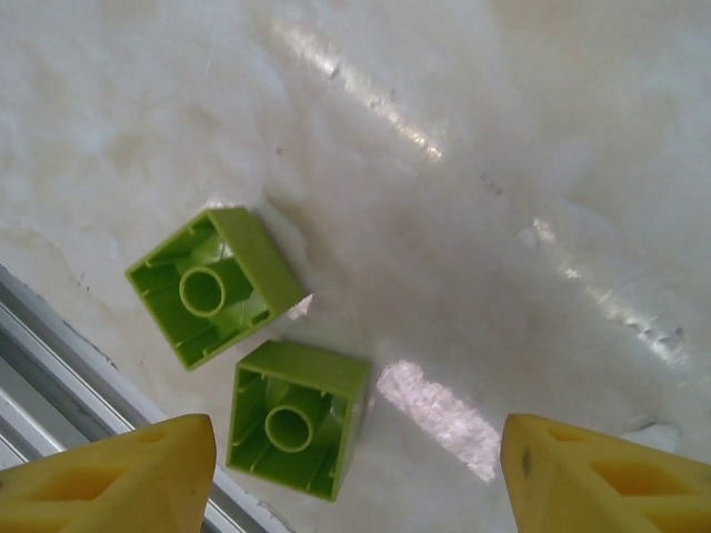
how far the lime green lego at (216,272) from gripper fingers
Report lengths in m. Format: JSON
Answer: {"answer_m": 0.052}
